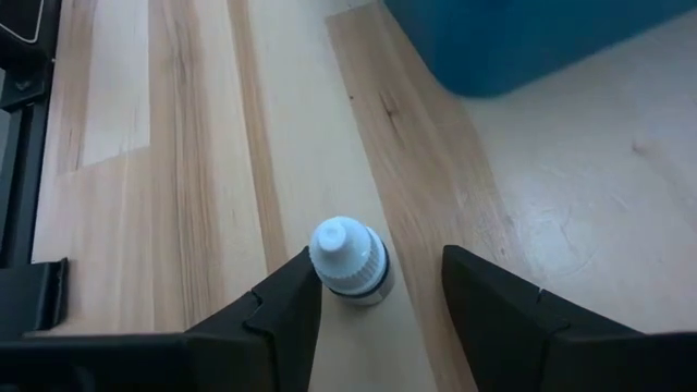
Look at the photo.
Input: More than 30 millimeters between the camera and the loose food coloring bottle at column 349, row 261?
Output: yes
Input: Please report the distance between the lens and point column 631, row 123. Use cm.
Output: 11.7 centimeters or so.
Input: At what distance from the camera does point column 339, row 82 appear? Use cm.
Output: It's about 14.5 centimeters away.
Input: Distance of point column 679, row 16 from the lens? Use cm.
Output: Around 12.7 centimeters.
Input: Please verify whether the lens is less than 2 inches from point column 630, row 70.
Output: no
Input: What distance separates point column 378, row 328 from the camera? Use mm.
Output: That's 109 millimeters.
